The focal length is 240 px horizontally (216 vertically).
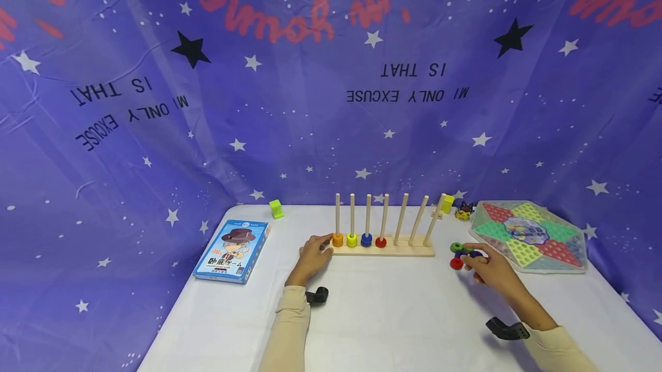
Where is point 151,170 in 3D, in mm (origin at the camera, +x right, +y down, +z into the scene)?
(-373, -37, 500)

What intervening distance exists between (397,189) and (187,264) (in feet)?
2.086

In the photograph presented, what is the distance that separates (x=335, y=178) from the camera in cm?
71.1

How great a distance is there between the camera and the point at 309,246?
0.614m

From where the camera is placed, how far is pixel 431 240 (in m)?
0.670

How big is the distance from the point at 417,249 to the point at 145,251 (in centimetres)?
62.7

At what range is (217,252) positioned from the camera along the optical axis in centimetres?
62.7

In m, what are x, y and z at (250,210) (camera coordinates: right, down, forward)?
(-0.265, 0.087, 0.788)

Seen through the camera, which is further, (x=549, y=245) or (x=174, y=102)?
(x=549, y=245)

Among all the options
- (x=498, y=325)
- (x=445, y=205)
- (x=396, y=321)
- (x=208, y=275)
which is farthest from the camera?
(x=445, y=205)

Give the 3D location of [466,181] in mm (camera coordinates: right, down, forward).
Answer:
(401, -17, 723)

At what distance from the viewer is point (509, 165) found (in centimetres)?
68.1

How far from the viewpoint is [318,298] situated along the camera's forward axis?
53.1 cm

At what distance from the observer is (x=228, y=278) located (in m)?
0.575

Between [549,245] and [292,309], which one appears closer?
[292,309]

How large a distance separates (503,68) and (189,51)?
64.3 cm

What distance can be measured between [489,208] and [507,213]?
4.7 centimetres

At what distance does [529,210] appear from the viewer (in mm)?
734

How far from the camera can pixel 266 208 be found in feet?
2.606

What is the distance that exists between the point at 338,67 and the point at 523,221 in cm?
68.9

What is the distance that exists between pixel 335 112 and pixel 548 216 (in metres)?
0.706

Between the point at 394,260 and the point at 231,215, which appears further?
the point at 231,215

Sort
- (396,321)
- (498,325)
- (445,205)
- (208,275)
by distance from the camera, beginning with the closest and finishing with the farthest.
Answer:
(498,325) → (396,321) → (208,275) → (445,205)
